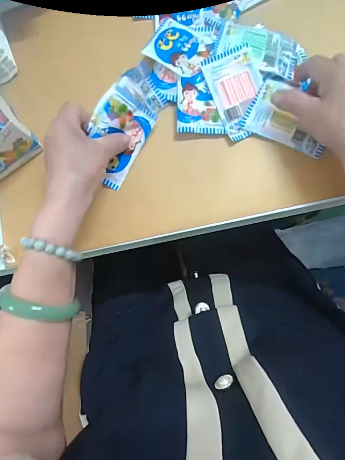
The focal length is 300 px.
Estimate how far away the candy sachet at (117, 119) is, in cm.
35.0
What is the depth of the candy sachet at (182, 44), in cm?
37.5
